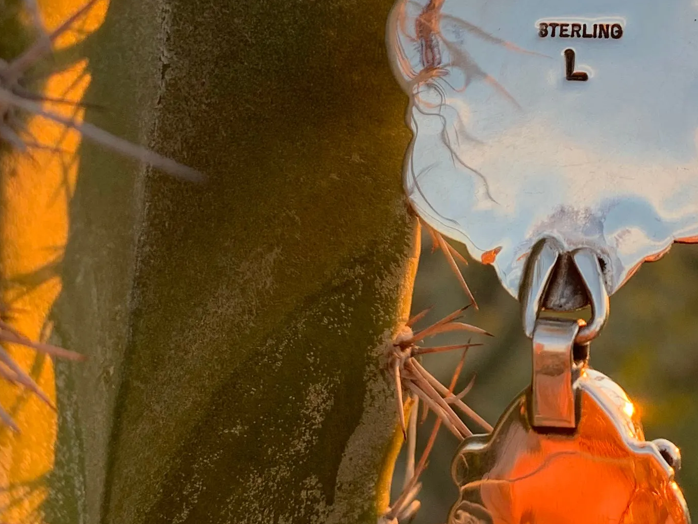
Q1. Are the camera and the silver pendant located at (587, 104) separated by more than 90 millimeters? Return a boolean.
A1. true

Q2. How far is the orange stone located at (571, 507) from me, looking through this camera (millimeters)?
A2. approximately 174 millimeters

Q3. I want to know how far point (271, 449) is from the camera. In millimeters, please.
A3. approximately 178 millimeters

